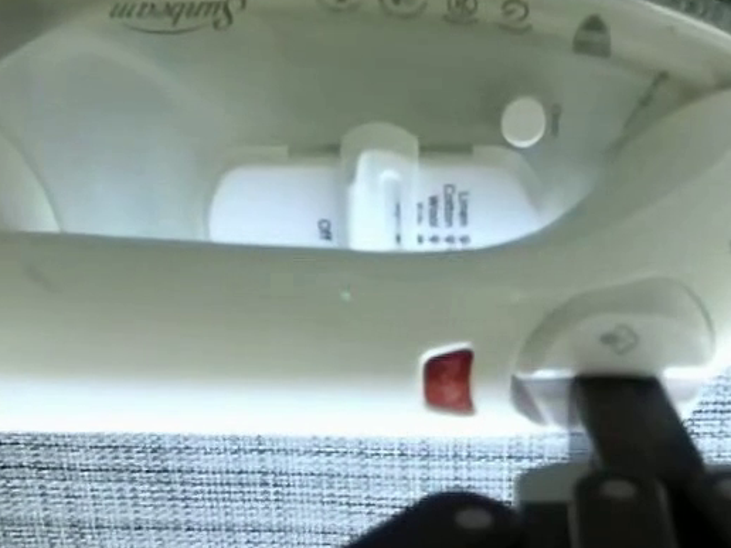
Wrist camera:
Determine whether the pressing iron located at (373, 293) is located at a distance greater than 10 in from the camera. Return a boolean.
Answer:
False
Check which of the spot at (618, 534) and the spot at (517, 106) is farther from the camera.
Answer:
The spot at (517, 106).
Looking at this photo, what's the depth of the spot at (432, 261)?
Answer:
6.8 in.
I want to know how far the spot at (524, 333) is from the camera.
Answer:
6.5 in.
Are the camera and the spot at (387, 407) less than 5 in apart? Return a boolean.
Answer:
False
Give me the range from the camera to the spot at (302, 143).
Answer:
9.0 in.
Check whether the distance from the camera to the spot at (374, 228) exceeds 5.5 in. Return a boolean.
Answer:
True
